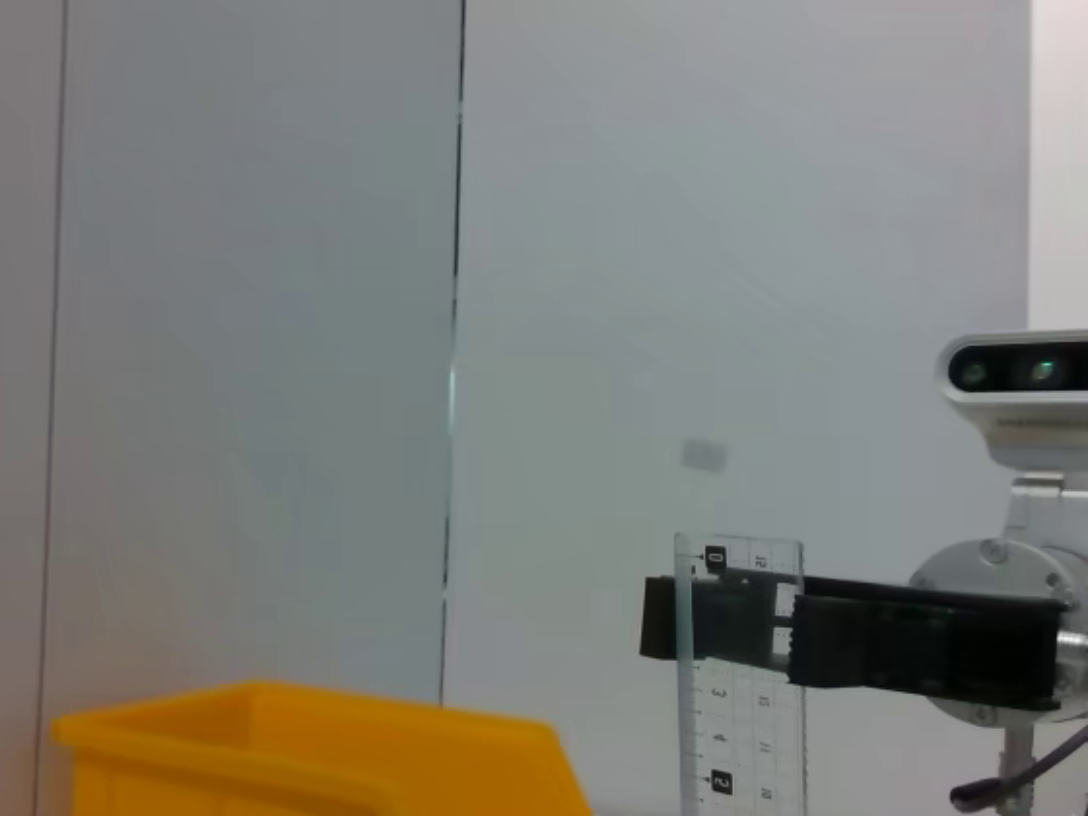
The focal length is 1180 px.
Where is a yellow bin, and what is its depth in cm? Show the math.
Location: (459, 805)
Edge pixels: (74, 808), (587, 808)
Size in pixels = 587 − 74 = 513 px
Real size ≈ 23.4 cm
Distance = focal length × real size ÷ size in pixels = 1180 × 23.4 ÷ 513 = 53.8 cm
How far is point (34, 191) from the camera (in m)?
0.564
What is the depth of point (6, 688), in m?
0.551
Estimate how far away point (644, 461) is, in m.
0.875
